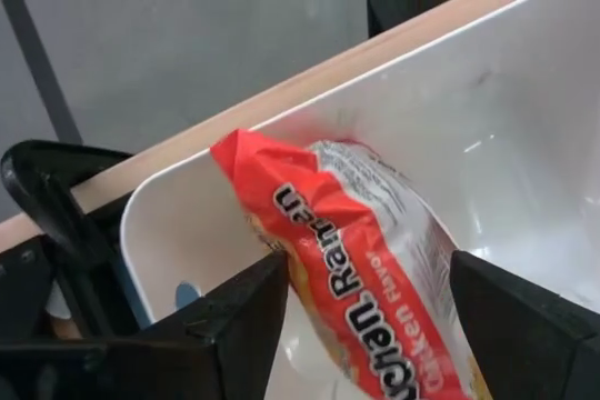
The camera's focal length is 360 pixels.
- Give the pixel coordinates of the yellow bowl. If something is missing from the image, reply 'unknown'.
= unknown
